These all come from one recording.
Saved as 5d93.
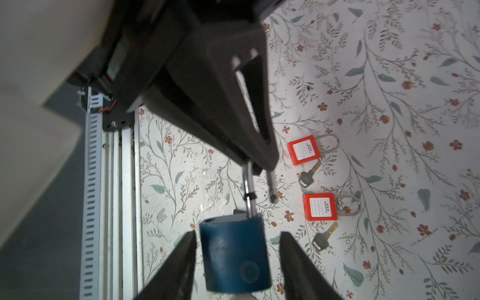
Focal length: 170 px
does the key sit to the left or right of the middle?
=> right
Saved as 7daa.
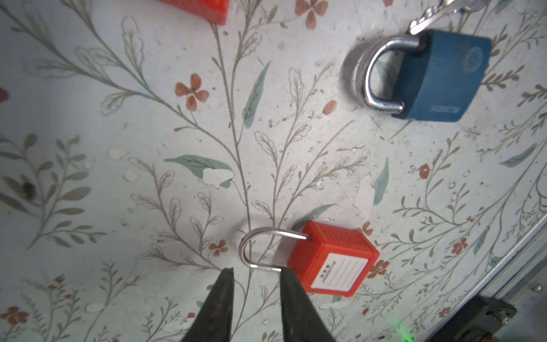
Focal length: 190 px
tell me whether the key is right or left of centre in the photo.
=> right
